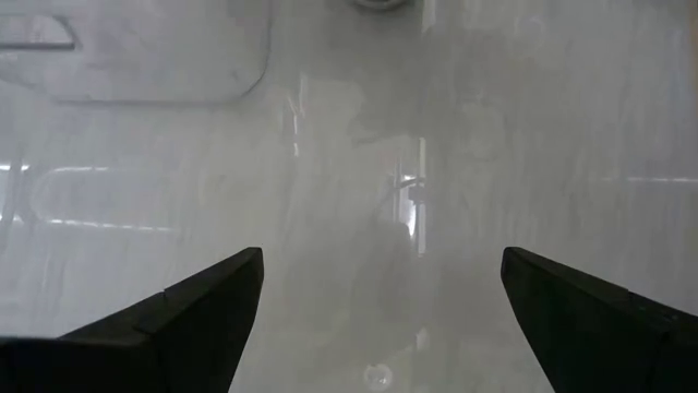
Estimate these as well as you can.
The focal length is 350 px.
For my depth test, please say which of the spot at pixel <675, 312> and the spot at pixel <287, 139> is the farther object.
The spot at pixel <287, 139> is further away.
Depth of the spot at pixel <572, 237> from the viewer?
It's roughly 183 mm from the lens.
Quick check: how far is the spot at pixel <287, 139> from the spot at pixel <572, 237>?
roughly 161 mm
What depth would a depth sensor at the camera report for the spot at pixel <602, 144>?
About 188 mm from the camera.
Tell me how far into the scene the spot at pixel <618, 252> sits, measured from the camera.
About 180 mm.
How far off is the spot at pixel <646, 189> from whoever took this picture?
Approximately 183 mm.
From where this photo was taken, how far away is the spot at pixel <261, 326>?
Approximately 187 mm.
